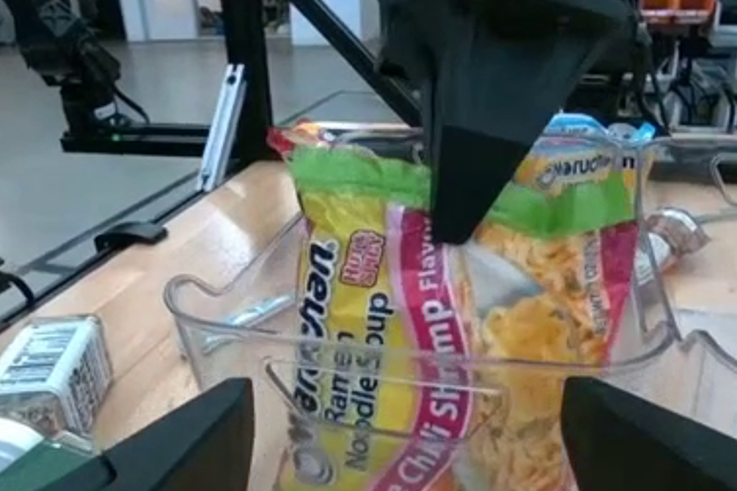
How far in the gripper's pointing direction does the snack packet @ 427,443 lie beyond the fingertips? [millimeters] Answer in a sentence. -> The gripper's remaining advance to be level with the snack packet @ 427,443 is 76 mm.
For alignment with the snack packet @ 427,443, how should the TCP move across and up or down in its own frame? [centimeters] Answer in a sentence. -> The sideways and vertical offset from the gripper's axis to the snack packet @ 427,443 is 1.5 cm to the right and 5.9 cm down.
